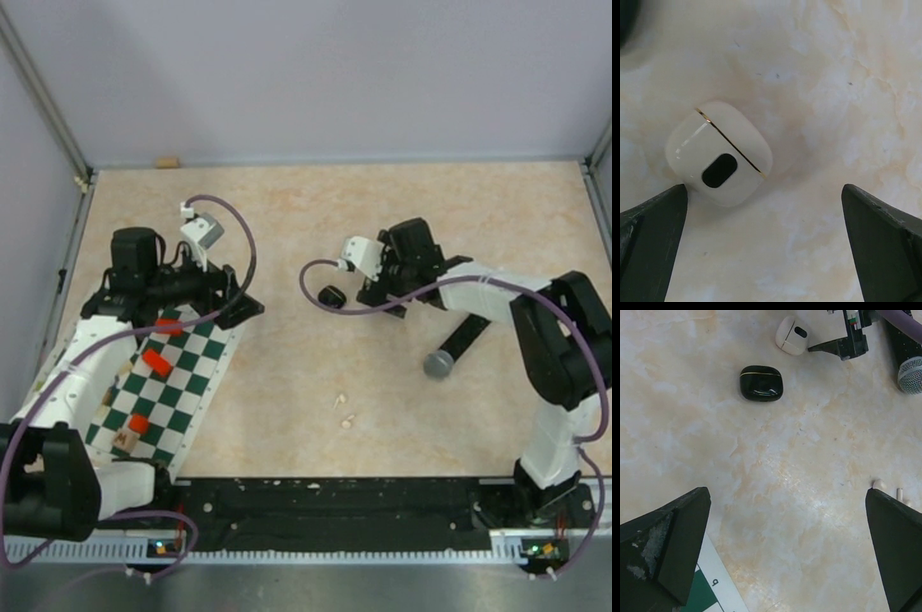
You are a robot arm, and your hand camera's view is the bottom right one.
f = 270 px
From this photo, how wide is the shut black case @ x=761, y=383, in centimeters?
5
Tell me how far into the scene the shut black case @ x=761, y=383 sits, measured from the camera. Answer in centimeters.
33
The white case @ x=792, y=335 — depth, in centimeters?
37
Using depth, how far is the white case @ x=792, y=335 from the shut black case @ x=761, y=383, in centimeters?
10
